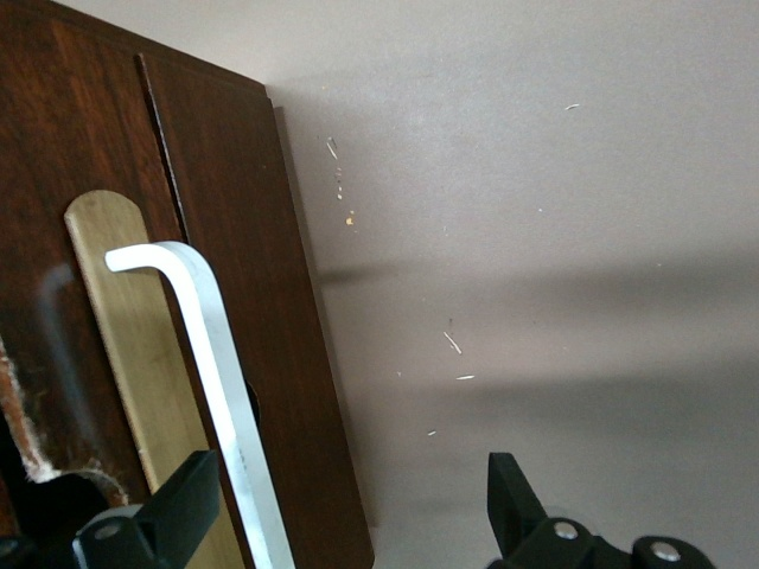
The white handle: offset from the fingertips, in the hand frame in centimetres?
5.5 cm left, 7.1 cm up, 0.9 cm back
